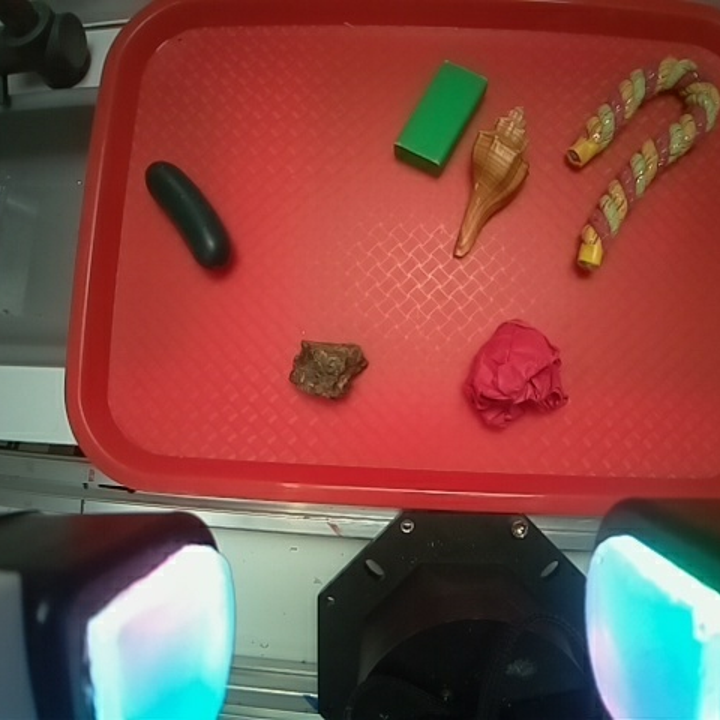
Q1. Before I do anything, I need to know how wide the rock at (327, 368) is.
a) 0.011 meters
b) 0.037 meters
c) 0.020 meters
d) 0.006 meters
A1. b)

Q2. Camera-to-rock at (327, 368) range?
a) 0.186 meters
b) 0.094 meters
c) 0.133 meters
d) 0.262 meters
A2. d)

Q3. What is the depth value of the red paper at (515, 374)?
a) 0.428 meters
b) 0.239 meters
A3. b)

